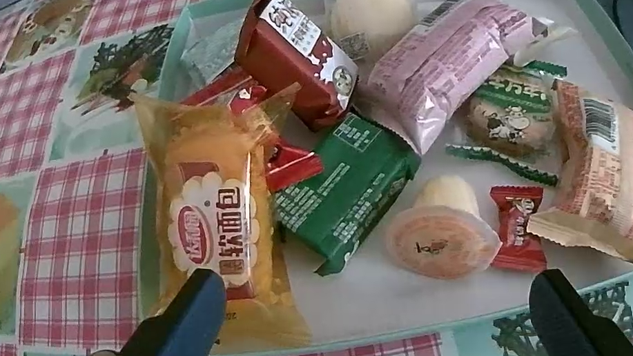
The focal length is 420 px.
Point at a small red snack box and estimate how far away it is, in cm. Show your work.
Position in the image: (281, 47)
Edges: (247, 13), (344, 112)
Apparent size = √((344 - 247)² + (112 - 13)²) = 139 px
Actual size ≈ 6.8 cm
Depth = focal length × actual size / apparent size = 420 × 6.8 / 139 = 20.5 cm
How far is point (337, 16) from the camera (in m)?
0.251
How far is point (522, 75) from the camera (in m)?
0.231
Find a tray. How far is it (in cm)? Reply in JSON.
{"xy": [374, 300], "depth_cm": 19.2}
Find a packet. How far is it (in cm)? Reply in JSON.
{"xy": [596, 201], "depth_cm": 17.5}
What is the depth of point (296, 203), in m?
0.189
